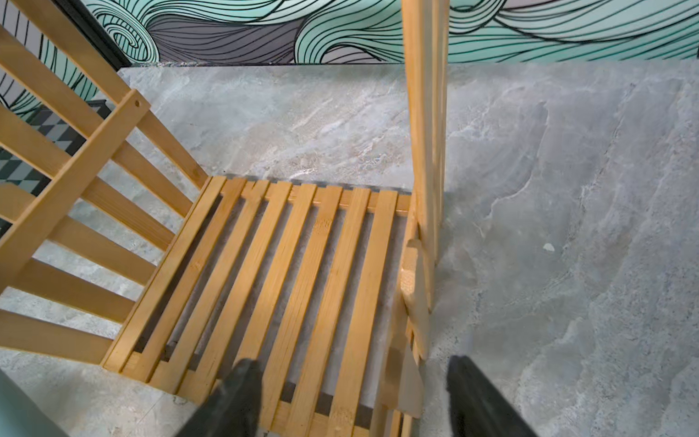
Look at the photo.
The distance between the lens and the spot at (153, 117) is 29.5 cm.
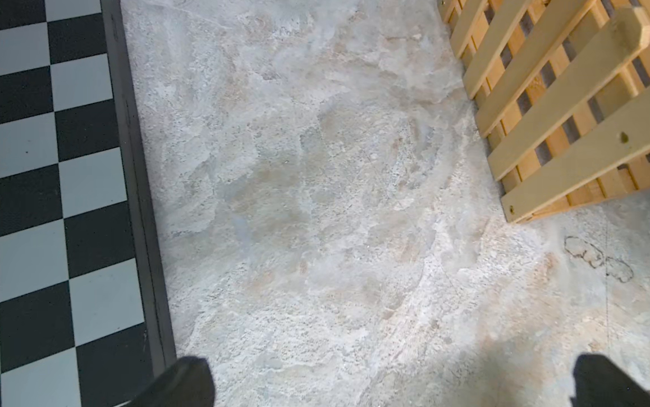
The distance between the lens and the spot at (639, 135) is 14.3 cm.
